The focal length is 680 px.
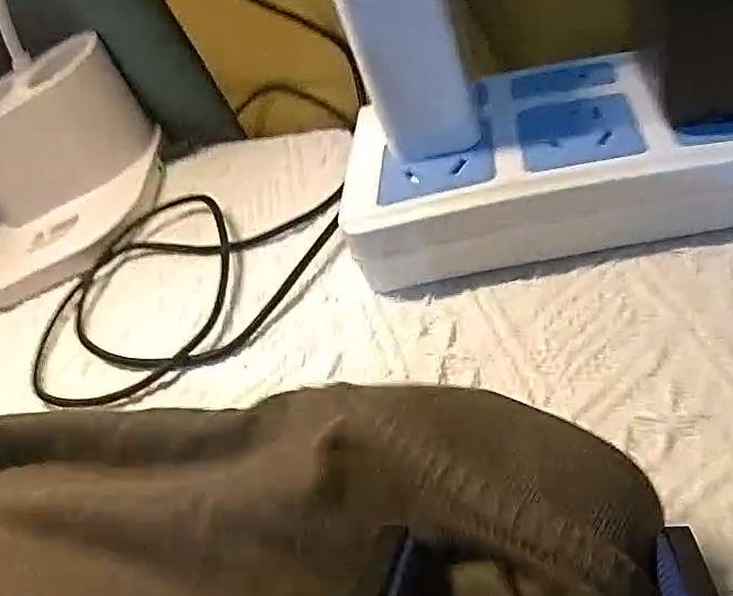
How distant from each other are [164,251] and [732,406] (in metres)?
0.211

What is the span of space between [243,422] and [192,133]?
7.68 inches

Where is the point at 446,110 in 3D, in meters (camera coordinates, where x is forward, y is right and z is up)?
(0.182, 0.020, 0.052)

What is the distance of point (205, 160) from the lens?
300 mm

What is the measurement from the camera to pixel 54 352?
24.5 centimetres

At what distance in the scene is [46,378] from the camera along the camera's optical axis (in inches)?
9.31

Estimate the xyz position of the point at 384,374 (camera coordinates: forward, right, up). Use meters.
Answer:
(0.178, 0.005, -0.020)

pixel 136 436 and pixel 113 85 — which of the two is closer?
pixel 136 436

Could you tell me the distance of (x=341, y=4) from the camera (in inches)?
6.48

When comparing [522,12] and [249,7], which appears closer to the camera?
[522,12]

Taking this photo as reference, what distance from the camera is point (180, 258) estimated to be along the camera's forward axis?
25.4 centimetres

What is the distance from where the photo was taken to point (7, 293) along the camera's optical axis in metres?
0.281

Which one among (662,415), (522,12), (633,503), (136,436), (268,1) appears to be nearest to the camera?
(633,503)

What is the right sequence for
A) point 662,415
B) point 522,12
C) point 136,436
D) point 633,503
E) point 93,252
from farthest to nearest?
1. point 93,252
2. point 522,12
3. point 136,436
4. point 662,415
5. point 633,503

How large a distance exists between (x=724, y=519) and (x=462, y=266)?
9.9 cm

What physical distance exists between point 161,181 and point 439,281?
165mm

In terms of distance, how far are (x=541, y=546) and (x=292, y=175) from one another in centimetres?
19.3

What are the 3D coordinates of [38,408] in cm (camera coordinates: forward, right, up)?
(22.7, -12.3, -3.6)

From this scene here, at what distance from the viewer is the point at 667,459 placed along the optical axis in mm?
132

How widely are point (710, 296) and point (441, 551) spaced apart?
9.8 cm

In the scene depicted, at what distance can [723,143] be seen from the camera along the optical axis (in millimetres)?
158

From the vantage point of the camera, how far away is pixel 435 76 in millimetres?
175

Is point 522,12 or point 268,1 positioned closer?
point 522,12
